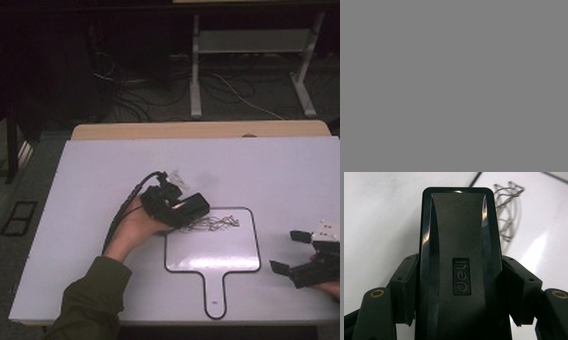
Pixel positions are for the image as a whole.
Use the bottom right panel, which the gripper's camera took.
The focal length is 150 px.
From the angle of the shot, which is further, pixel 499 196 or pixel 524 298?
pixel 499 196

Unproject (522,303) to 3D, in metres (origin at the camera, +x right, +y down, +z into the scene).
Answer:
(0.028, 0.020, 0.067)

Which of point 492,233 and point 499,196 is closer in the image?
point 492,233

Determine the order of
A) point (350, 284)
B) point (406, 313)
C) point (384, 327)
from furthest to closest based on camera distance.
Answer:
point (350, 284)
point (406, 313)
point (384, 327)

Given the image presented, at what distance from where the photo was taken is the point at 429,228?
0.270 ft

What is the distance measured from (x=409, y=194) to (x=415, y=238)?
0.052 meters

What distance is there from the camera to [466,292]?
7.3 centimetres

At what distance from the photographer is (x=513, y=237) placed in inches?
5.97

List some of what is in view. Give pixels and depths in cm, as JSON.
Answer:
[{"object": "black eraser", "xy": [459, 263], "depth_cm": 7.8}]

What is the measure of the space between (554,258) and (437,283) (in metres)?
0.128

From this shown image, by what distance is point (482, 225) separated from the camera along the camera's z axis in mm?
86

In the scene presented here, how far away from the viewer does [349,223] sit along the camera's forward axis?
143 mm

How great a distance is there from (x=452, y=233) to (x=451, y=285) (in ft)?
0.093

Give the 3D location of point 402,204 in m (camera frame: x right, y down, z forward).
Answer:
(-0.056, -0.054, 0.155)

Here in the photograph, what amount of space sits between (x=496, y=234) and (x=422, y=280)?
0.047m

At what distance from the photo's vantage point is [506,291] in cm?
7.6

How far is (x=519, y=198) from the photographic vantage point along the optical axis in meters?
0.167

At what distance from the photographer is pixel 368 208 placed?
15.0 cm
